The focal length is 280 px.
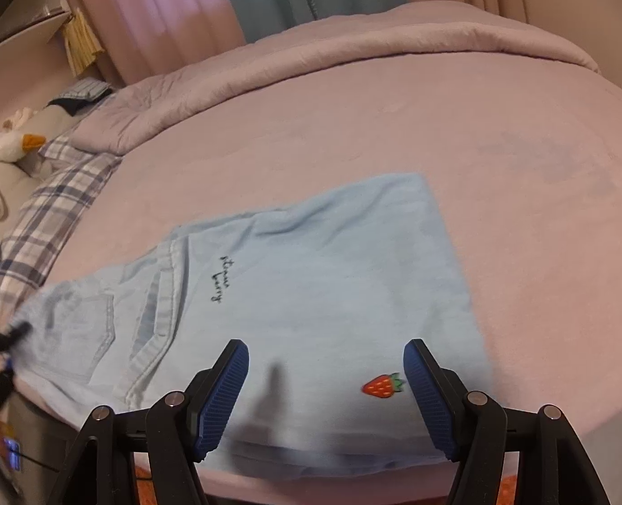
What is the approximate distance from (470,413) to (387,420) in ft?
0.133

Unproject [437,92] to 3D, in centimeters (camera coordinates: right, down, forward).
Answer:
(14.8, -19.8, 27.2)

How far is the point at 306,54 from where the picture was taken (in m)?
0.469

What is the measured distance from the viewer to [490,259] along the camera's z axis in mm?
129

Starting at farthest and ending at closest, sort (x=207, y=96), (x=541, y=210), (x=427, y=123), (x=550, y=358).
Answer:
(x=207, y=96), (x=427, y=123), (x=541, y=210), (x=550, y=358)

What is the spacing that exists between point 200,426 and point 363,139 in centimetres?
25.0

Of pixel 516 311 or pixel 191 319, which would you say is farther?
pixel 191 319

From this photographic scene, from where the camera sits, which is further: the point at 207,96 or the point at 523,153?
the point at 207,96

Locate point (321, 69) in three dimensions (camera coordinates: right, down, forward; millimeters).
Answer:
(14, -370, 473)

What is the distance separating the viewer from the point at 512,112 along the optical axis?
21.1cm

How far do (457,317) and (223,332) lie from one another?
12.1 cm

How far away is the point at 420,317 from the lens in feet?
0.385

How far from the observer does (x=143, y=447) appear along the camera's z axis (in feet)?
0.177

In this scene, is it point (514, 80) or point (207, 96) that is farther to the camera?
point (207, 96)

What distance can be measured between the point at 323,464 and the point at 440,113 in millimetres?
304

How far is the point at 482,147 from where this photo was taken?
19.0 cm

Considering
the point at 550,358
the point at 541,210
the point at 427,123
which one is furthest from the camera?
the point at 427,123

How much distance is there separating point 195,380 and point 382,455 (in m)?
0.074

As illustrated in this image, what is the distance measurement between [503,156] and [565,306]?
13.5 centimetres

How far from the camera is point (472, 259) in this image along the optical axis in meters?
0.133

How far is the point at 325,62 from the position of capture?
18.27 inches

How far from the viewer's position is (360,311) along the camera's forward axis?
12.7 cm

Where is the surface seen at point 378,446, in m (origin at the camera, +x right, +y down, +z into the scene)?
(0.024, 0.073, 0.084)
